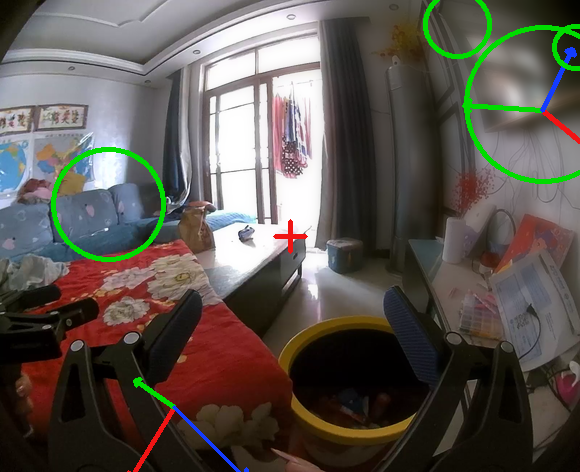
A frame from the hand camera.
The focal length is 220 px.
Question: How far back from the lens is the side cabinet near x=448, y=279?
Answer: Approximately 66.4 cm.

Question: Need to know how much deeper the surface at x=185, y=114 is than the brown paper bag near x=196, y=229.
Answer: Just about 138.9 cm.

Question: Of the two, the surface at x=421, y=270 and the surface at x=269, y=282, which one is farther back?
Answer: The surface at x=269, y=282.

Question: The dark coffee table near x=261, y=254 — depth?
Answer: Its depth is about 115.2 cm.

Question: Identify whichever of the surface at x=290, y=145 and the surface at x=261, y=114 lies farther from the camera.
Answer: The surface at x=290, y=145 lies farther out.

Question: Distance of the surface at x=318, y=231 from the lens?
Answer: About 220.0 cm from the camera.

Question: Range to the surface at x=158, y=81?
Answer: Its depth is about 255.1 cm.

